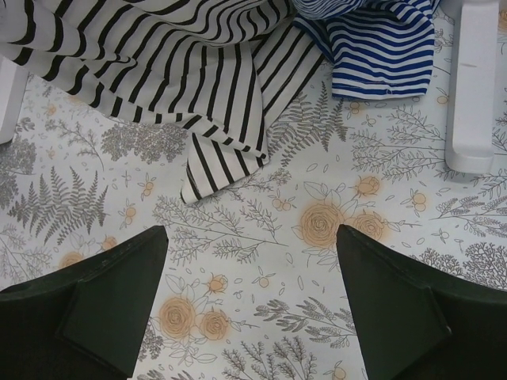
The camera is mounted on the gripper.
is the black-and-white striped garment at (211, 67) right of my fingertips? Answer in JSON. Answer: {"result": false}
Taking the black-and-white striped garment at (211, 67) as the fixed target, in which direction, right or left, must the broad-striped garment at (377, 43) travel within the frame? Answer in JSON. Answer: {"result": "left"}
